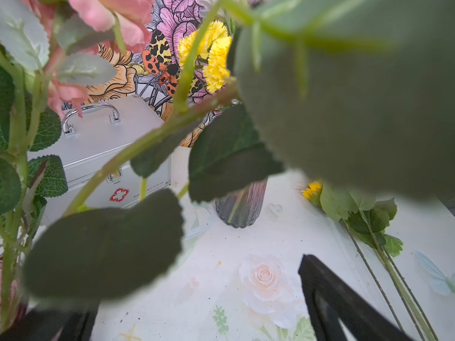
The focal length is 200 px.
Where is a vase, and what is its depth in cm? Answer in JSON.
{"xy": [237, 207], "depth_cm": 41.0}
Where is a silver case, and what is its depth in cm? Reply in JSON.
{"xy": [85, 150], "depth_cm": 33.8}
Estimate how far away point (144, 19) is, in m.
0.096
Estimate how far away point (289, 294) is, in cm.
36.9
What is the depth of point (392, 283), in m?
0.405
